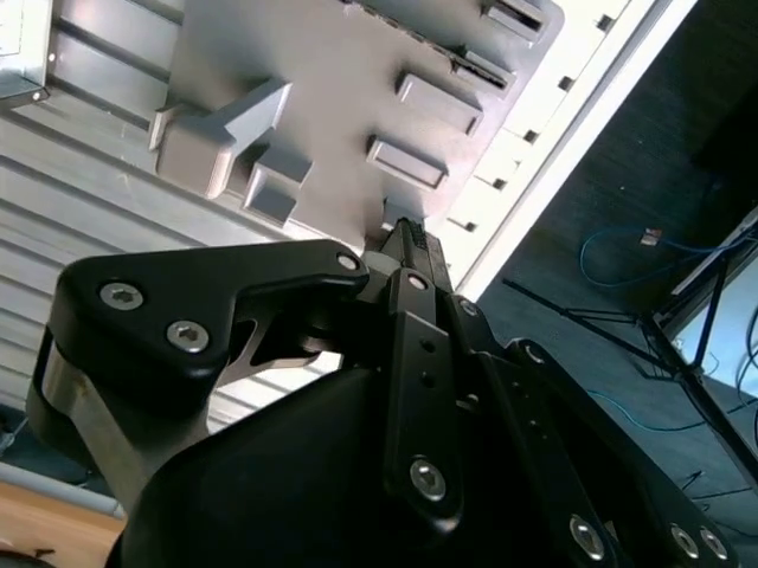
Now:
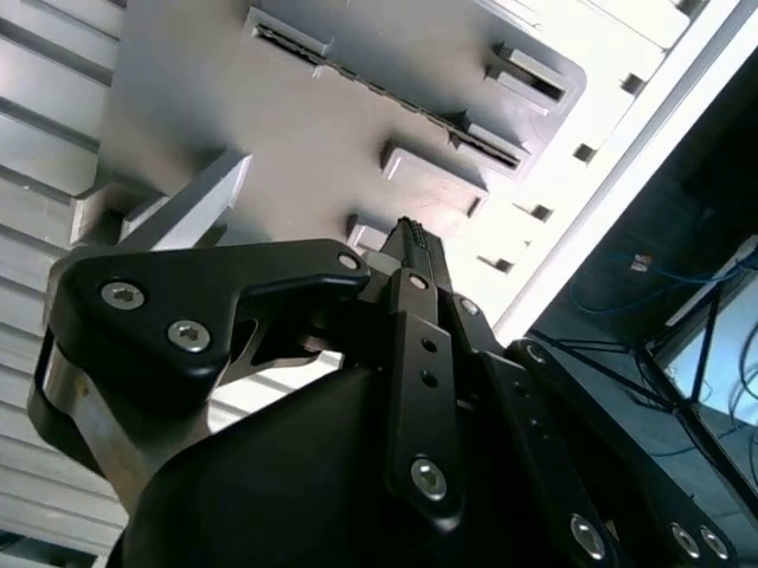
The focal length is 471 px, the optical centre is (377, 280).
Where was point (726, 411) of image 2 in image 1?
[733, 384]
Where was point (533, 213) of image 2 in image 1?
[524, 137]
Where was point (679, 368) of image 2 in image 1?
[685, 339]
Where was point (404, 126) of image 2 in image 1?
[415, 55]
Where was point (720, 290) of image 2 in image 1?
[727, 262]
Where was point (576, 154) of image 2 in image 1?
[559, 85]
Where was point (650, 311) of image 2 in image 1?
[659, 285]
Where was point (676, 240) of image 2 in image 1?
[686, 214]
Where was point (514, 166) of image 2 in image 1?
[503, 87]
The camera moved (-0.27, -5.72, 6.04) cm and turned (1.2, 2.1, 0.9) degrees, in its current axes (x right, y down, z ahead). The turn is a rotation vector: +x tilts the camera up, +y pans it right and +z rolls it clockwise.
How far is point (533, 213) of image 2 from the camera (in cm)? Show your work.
In image 1: (524, 137)
Lens distortion: small
With the camera's turn undone = (524, 137) rotated by (-1.2, -2.1, -0.9) degrees = (502, 147)
Parallax in y = 147 − 213 = -66 px
Pixels from centre = 147 − 280 = -133 px
Depth = (focal length × move down − pixels from centre × move ahead) / parallax = (471 × (-5.72) − (-133) × 6.04) / (-66) = (-2694.12 − (-803.32)) / (-66) = -1890.8 / (-66) = 28.6 cm
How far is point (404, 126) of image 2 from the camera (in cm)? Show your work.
In image 1: (415, 55)
Lens distortion: small
With the camera's turn undone = (415, 55) rotated by (-1.2, -2.1, -0.9) degrees = (394, 67)
Parallax in y = 67 − 126 = -59 px
Pixels from centre = 67 − 280 = -213 px
Depth = (focal length × move down − pixels from centre × move ahead) / parallax = (471 × (-5.72) − (-213) × 6.04) / (-59) = (-2694.12 − (-1286.52)) / (-59) = -1407.6 / (-59) = 23.9 cm
